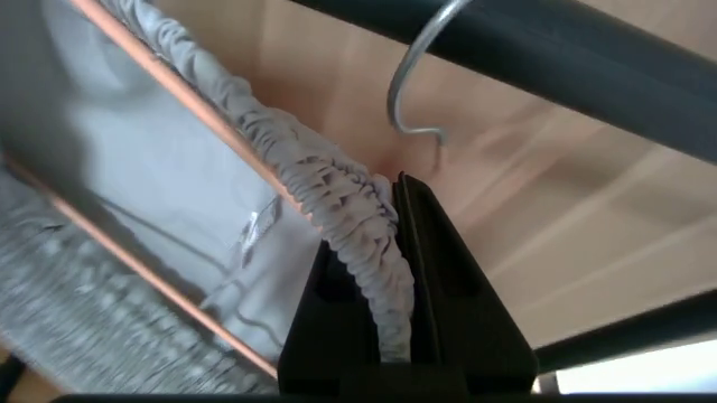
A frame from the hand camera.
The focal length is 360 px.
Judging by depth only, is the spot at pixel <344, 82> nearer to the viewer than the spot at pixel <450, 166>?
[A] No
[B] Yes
[B]
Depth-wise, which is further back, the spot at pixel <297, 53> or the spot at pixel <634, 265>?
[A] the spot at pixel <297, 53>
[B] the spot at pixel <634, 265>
[B]
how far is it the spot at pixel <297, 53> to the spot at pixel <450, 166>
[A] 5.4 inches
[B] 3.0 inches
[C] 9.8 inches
[C]
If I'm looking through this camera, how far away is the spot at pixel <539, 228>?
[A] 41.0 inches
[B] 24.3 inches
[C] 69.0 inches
[B]
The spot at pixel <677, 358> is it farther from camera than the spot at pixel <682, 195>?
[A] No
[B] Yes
[B]
